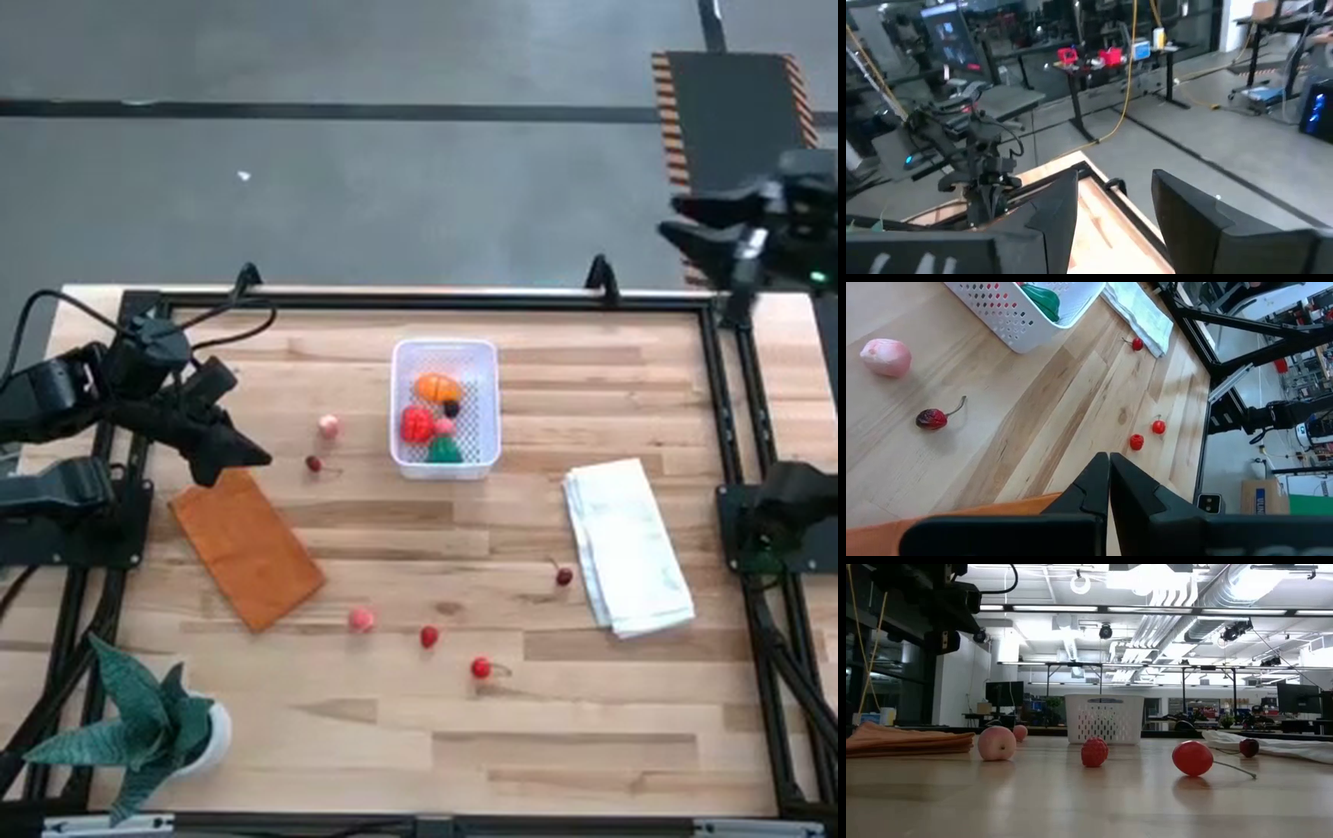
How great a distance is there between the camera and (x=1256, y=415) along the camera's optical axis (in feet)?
2.688

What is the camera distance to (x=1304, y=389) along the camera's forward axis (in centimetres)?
466.0

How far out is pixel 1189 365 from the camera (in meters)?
0.660

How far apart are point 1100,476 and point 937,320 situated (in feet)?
0.854

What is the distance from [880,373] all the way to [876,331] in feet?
0.142

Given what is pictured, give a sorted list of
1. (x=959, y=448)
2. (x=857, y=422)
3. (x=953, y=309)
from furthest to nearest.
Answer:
1. (x=953, y=309)
2. (x=959, y=448)
3. (x=857, y=422)

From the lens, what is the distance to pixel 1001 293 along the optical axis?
0.774 ft

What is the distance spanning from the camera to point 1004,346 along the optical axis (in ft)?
0.971

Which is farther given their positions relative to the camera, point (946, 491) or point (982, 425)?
point (982, 425)

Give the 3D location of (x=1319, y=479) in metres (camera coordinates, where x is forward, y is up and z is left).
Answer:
(3.384, -0.833, -3.171)

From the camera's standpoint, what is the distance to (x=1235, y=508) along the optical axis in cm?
287.4

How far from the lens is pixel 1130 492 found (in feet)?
0.232

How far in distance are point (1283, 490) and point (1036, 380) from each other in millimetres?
3844

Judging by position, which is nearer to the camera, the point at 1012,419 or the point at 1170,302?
the point at 1012,419

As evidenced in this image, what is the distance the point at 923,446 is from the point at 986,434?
0.056 metres

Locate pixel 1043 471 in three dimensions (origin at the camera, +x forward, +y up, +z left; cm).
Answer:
(29.1, -6.2, 5.3)

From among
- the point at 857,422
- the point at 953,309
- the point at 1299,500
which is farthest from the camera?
the point at 1299,500

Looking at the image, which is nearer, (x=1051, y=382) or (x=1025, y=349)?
(x=1025, y=349)

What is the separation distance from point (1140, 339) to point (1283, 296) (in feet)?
10.787

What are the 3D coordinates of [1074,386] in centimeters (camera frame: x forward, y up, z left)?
(35.8, 4.7, 2.2)

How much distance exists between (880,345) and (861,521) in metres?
0.132

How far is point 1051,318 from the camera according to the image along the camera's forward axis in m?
0.303

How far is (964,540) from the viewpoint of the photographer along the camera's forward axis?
0.034 metres
